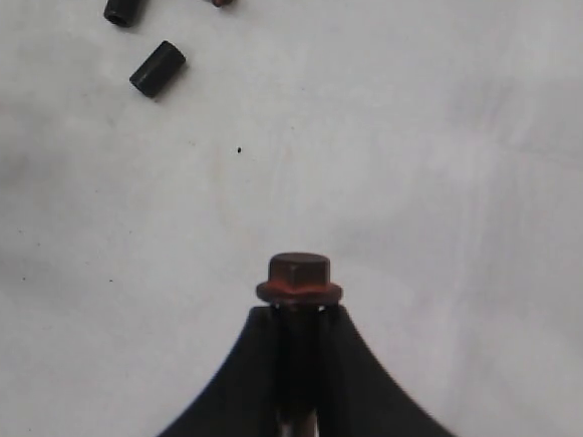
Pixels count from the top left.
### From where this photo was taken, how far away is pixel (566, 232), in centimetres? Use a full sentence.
Pixel (566, 232) appears at a camera distance of 29.7 cm.

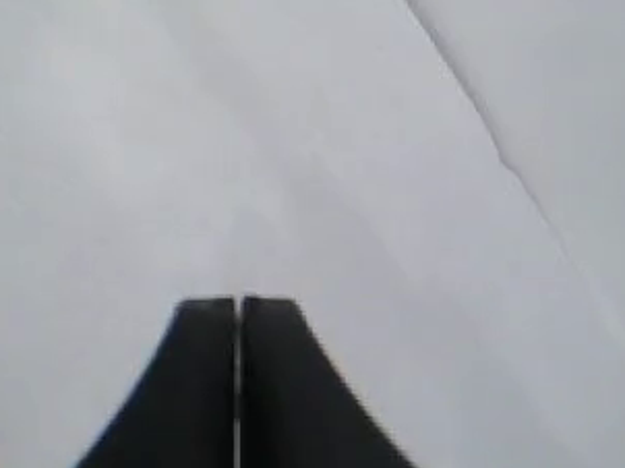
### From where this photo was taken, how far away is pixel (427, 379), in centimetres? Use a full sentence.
Pixel (427, 379) appears at a camera distance of 54.6 cm.

